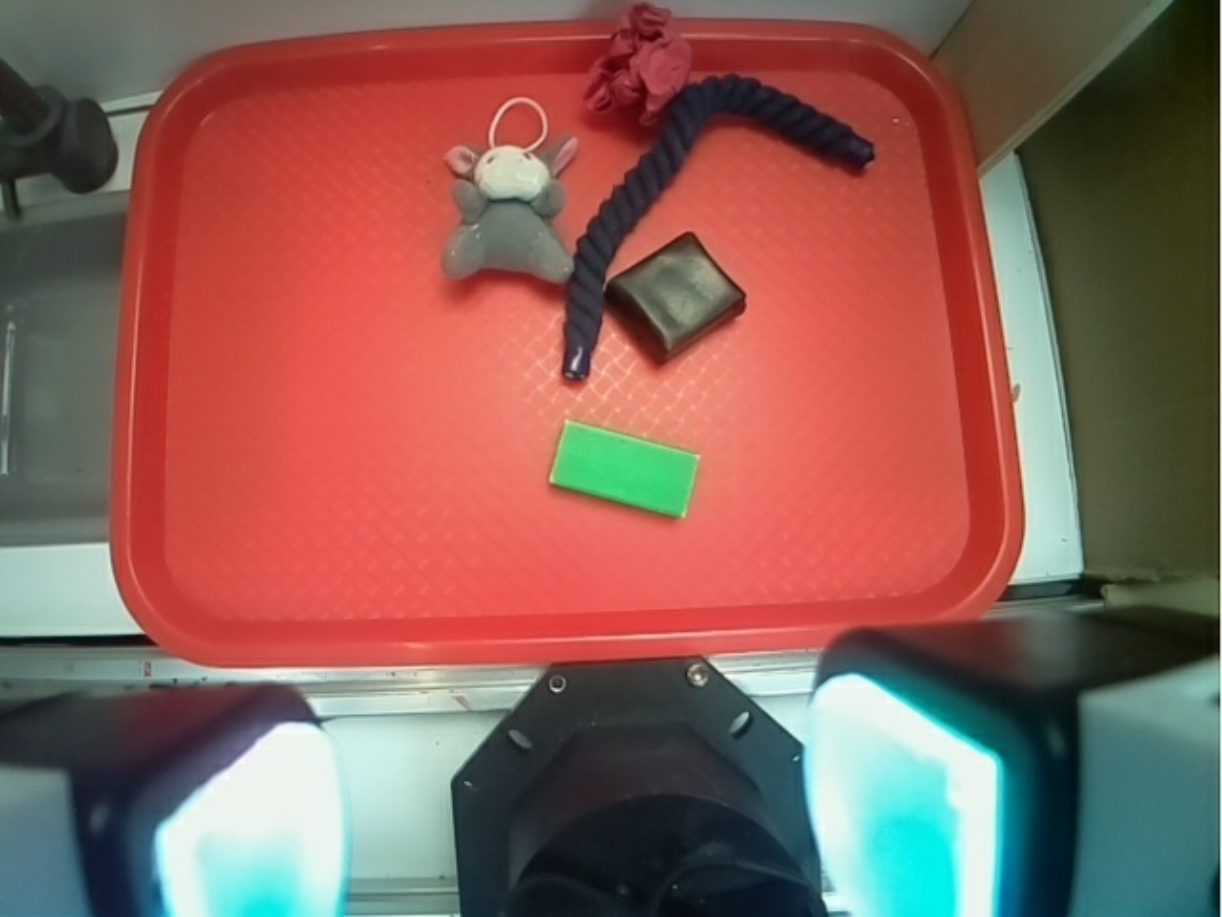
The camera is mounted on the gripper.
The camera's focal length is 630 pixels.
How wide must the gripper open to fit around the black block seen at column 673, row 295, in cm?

My estimate is 4.2cm.

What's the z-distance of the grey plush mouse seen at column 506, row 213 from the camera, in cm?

The depth is 26.8cm.

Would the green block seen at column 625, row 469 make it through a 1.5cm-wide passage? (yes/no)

No

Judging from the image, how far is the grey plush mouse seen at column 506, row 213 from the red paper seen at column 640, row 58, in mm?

Around 93mm, point to point.

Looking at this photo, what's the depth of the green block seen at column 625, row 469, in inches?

I'd say 11.0in.

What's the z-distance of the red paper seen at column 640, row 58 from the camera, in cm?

Roughly 27.1cm from the viewpoint.

